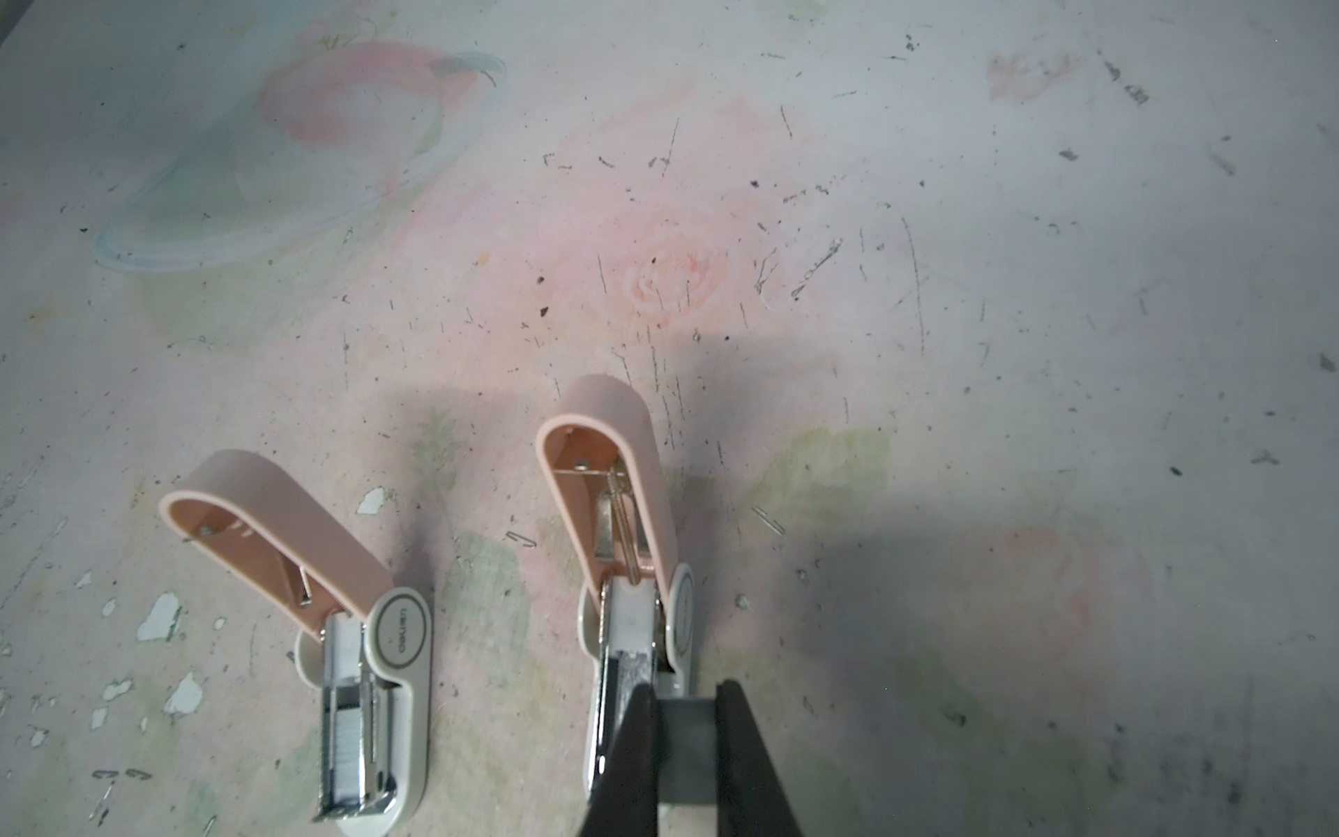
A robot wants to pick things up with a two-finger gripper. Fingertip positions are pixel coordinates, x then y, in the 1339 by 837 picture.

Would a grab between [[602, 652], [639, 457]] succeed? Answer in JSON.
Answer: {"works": false, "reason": "finger_hits_object"}

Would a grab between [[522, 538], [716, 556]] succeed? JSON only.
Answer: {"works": true}

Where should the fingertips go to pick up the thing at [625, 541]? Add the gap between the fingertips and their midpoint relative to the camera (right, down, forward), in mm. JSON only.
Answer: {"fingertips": [[498, 504], [755, 555]], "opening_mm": 68, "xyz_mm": [-16, 21, 116]}

